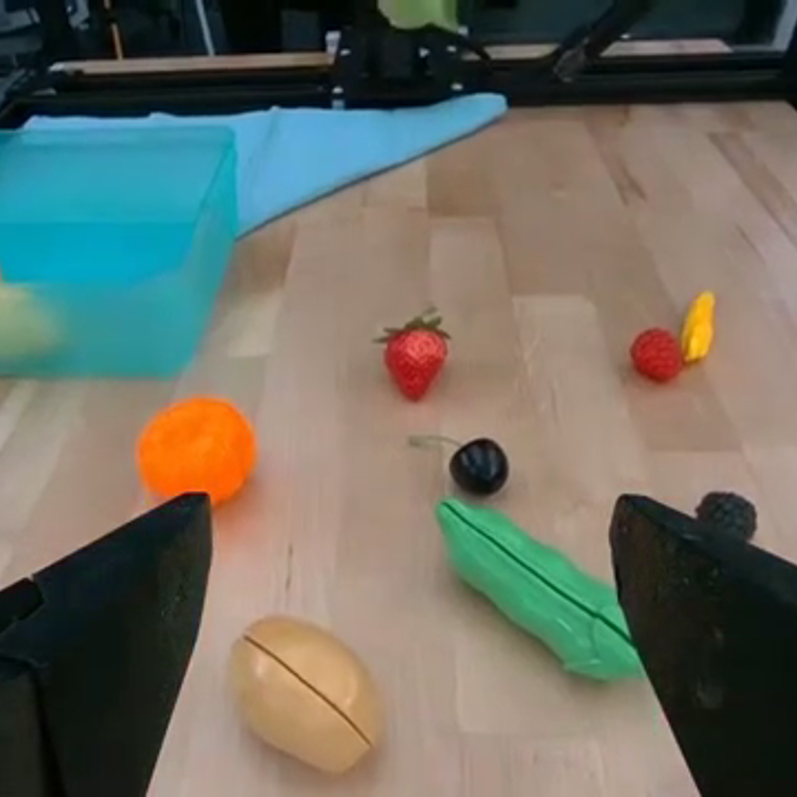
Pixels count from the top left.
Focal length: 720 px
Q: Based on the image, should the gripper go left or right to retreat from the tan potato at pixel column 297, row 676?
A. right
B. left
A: A
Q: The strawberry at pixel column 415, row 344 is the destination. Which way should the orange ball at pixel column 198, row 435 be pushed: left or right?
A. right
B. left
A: A
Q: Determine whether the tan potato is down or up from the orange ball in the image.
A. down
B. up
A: A
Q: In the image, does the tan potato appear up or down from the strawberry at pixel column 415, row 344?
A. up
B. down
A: B
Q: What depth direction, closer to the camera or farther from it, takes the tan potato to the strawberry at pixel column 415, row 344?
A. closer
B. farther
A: B
